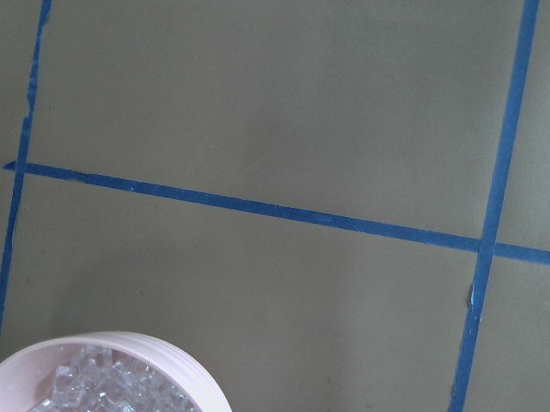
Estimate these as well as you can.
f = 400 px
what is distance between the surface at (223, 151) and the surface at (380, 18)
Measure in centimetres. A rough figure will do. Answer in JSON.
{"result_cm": 16}
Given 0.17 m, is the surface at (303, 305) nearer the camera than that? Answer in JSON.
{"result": false}
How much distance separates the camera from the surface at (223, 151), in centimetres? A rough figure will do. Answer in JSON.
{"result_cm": 33}
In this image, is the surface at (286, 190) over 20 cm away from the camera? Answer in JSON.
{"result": true}
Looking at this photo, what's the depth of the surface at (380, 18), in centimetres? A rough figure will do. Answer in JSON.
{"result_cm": 31}
